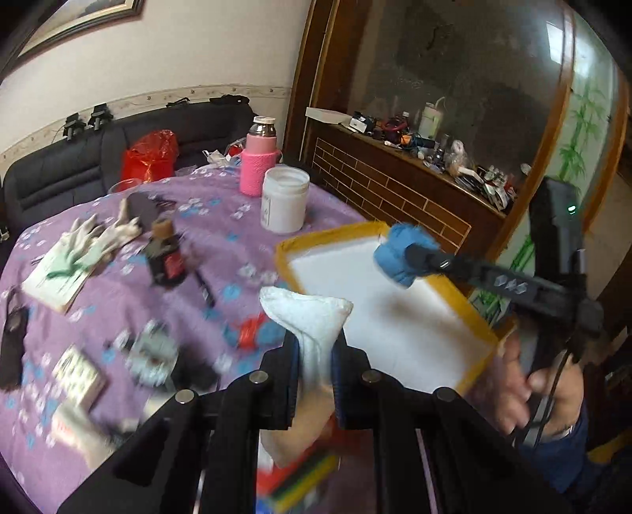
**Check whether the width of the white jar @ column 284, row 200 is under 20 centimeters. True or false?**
true

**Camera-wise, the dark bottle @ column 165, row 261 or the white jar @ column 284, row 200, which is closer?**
the dark bottle

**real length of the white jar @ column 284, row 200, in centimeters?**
~12.9 centimeters

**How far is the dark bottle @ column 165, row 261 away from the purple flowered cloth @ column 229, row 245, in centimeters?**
~13.2 centimeters

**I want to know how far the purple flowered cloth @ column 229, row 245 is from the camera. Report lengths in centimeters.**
~40.3 centimeters

